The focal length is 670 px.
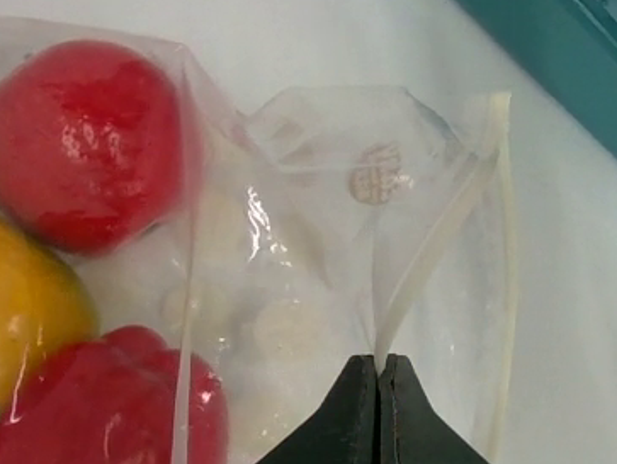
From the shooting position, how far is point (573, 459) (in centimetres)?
35.1

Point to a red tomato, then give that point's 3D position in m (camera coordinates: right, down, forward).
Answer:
[80,143], at (-0.074, -0.028, 0.228)

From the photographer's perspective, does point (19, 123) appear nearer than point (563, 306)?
Yes

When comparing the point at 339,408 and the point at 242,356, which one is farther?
the point at 242,356

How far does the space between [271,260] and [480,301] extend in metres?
0.13

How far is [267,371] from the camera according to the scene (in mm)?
268

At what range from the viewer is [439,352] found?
0.33 meters

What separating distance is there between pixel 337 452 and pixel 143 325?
184 mm

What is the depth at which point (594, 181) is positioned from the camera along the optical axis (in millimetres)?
407

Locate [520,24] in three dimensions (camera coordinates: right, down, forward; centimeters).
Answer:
(11.9, -11.6, 37.2)

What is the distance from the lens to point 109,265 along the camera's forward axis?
260 mm

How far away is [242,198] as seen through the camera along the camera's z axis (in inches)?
11.44

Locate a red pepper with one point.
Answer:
[102,415]

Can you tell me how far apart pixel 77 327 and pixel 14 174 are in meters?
0.05

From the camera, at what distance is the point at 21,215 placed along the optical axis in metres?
0.23

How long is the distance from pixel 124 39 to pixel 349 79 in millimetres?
114

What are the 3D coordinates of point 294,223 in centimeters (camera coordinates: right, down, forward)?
(-0.5, -0.3, 29.2)

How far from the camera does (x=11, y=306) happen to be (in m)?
0.21

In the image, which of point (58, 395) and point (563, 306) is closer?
point (58, 395)
